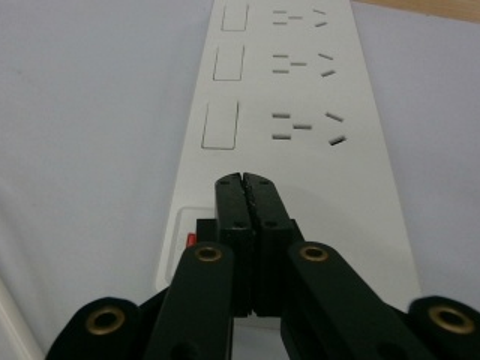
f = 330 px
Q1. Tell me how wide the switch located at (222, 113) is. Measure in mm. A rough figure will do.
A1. 13

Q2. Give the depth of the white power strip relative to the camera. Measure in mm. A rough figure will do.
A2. 142

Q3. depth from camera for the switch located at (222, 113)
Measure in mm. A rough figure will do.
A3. 148

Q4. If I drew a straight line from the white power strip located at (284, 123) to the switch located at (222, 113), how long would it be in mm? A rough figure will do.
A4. 28

